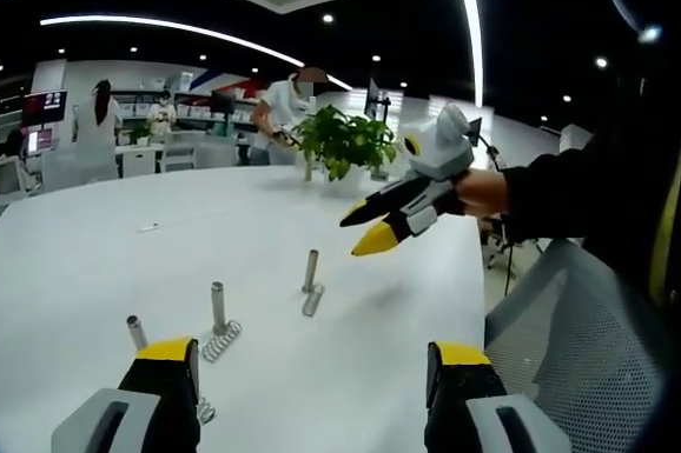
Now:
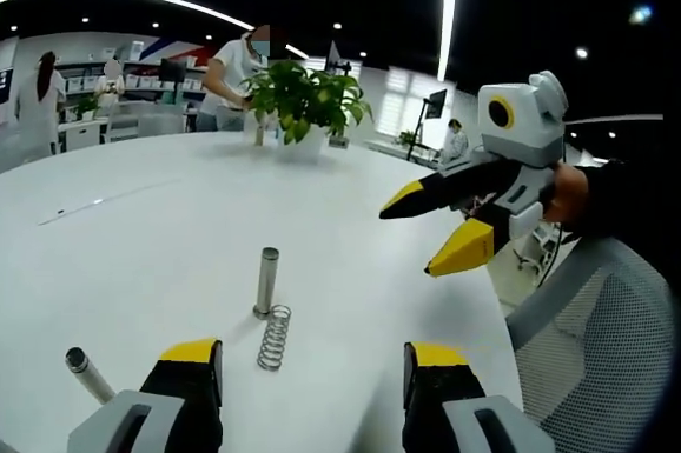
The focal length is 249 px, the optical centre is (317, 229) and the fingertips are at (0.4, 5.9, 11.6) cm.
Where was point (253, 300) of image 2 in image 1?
[301, 282]
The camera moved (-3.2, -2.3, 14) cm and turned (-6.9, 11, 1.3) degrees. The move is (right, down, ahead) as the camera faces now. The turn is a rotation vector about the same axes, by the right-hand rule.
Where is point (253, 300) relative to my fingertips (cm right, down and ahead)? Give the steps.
In image 1: (301, 282)
Lens distortion: small
With the camera's turn undone = (301, 282) rotated by (6.9, -11, -1.3) degrees = (253, 253)
Shift in y = 253 - 300 = -47 px
Pixels from centre = 253 - 229 = 24 px
Depth = (focal length * move down - pixels from centre * move ahead) / shift = (249 * (-2.3) - 24 * 14) / (-47) = (-572.7 - 336) / (-47) = -908.7 / (-47) = 19.3 cm
Right of the camera: about -5.2 cm
Down from the camera: about 5.8 cm
Offset = (right, down, depth) - fingertips = (-5.2, 5.8, 19.3) - (0.4, 5.9, 11.6) = (-5.6, -0.1, 7.7) cm
Is that point where the fingertips would close? no
